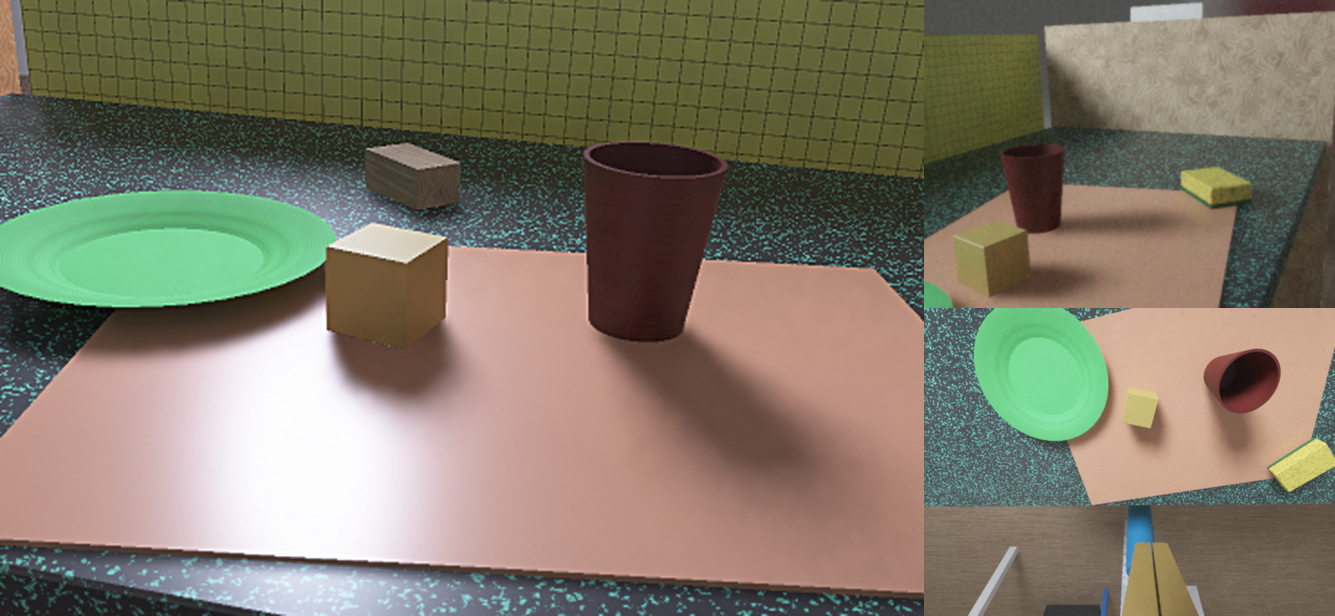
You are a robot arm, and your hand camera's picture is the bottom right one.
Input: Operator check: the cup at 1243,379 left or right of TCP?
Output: Right for the cup at 1243,379.
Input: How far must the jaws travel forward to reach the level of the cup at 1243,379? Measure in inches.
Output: About 10.5 in along the axis.
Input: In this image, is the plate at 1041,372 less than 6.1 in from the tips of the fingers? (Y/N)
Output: N
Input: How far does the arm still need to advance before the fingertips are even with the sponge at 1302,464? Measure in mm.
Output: Around 266 mm forward.
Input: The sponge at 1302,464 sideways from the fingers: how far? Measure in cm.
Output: About 31.0 cm to the right.
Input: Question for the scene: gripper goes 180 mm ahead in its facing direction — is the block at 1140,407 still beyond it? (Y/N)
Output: Y
